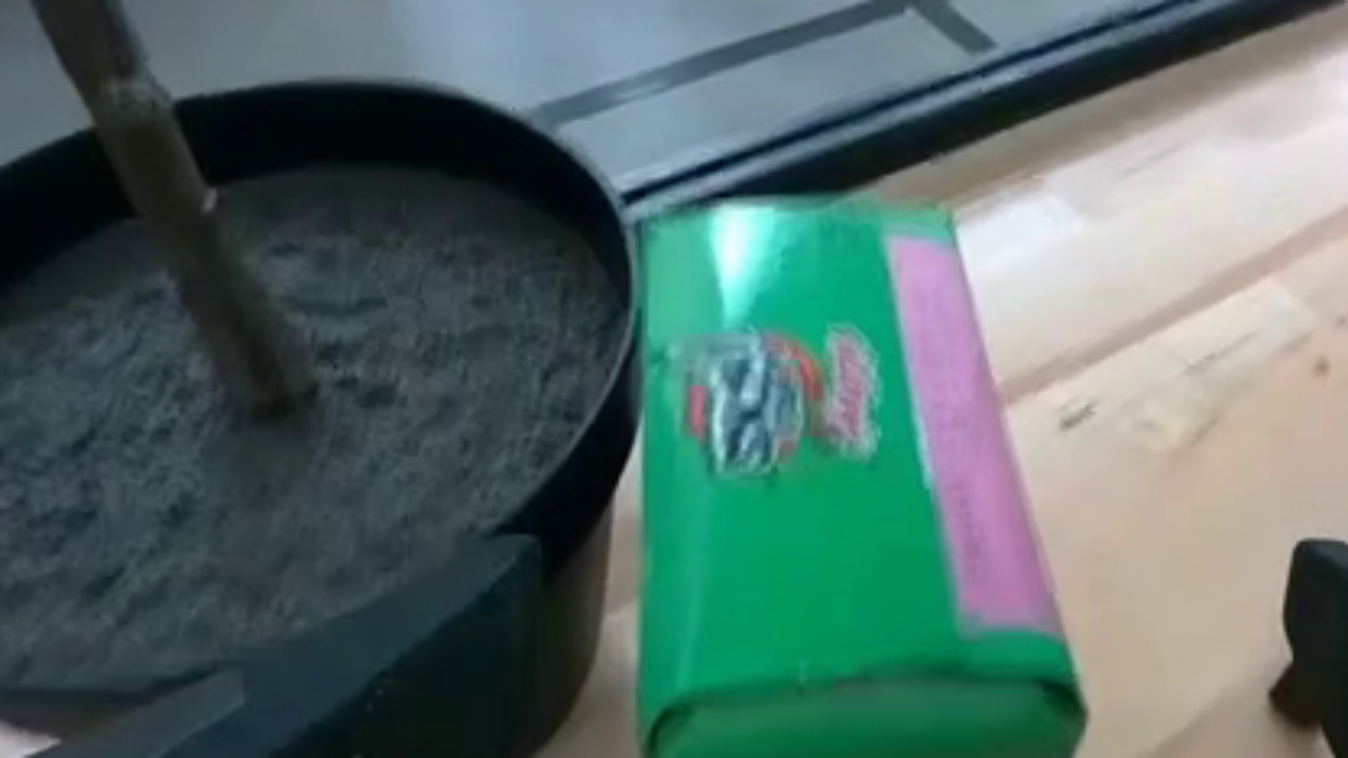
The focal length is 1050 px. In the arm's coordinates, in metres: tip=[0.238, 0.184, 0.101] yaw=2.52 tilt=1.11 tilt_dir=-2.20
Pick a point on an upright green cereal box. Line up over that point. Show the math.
Upright green cereal box: at (834, 513)
Where the gripper would land: (930, 591)
Offset right in the picture ~ -0.010 m
Offset up in the picture ~ 0.000 m
Picture right, in the arm's axes = (cos(yaw), sin(yaw)) = (cos(2.52), sin(2.52)) = (-0.813, 0.582)
Picture up, in the arm's axes = (-sin(yaw), cos(yaw)) = (-0.582, -0.813)
Move = offset right * picture right + offset up * picture up = -0.010 * (-0.813, 0.582) + 0.000 * (-0.582, -0.813) = (0.008, -0.006) m
New position = tip + move = (0.238, 0.184) + (0.008, -0.006) = (0.246, 0.178) m
Length of the move = sqrt(0.008**2 + (-0.006)**2) = 0.010 m
Lined up before the move (within 0.02 m)? 0.010 < 0.02, so yes
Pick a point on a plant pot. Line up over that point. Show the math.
Plant pot: at (179, 367)
Where the gripper would land: (930, 591)
Offset right in the picture ~ -0.114 m
Offset up in the picture ~ 0.058 m
Picture right, in the arm's axes = (cos(yaw), sin(yaw)) = (cos(2.52), sin(2.52)) = (-0.813, 0.582)
Picture up, in the arm's axes = (-sin(yaw), cos(yaw)) = (-0.582, -0.813)
Move = offset right * picture right + offset up * picture up = -0.114 * (-0.813, 0.582) + 0.058 * (-0.582, -0.813) = (0.059, -0.114) m
New position = tip + move = (0.238, 0.184) + (0.059, -0.114) = (0.297, 0.070) m
Length of the move = sqrt(0.059**2 + (-0.114)**2) = 0.128 m
Lined up before the move (within 0.02 m)? 0.128 >= 0.02, so no
